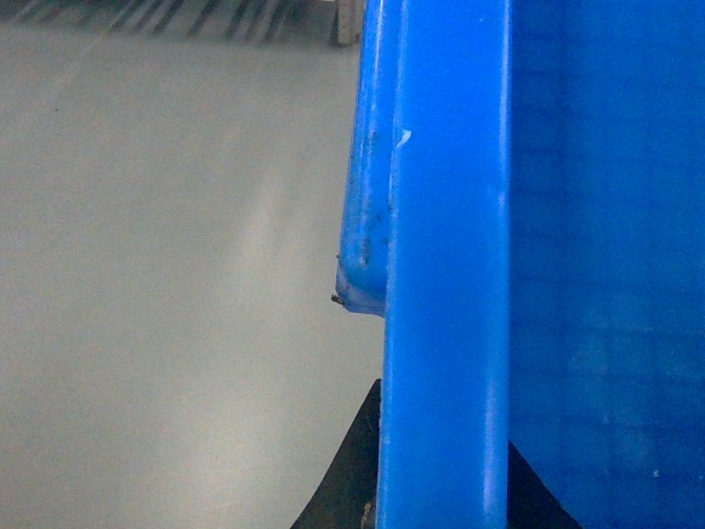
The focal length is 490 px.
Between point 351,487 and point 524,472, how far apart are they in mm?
25

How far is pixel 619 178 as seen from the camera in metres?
0.22

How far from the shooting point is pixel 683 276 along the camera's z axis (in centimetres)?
21.2

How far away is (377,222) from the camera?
6.9 cm

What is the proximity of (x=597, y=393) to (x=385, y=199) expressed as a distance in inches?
7.01

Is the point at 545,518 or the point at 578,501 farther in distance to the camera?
the point at 578,501

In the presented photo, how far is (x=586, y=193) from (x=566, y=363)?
7.8cm

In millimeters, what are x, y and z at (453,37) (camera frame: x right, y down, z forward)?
(14, -31, 67)

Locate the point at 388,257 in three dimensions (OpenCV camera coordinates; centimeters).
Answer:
(0.5, -0.1, 6.3)

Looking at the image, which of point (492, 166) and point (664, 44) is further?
point (664, 44)

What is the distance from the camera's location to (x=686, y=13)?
24.0 cm

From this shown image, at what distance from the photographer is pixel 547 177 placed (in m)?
0.22

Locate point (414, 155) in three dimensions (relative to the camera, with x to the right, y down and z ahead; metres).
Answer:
(0.008, -0.014, 0.064)

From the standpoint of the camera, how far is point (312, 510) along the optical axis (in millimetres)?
62

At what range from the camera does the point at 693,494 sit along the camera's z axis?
193 millimetres

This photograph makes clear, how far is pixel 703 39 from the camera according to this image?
0.24 meters

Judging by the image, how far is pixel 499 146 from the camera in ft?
0.21

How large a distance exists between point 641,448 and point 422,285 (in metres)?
0.19

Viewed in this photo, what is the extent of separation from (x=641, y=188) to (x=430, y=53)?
19.6cm

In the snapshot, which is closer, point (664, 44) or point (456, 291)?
point (456, 291)

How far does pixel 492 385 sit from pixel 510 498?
1.6 cm
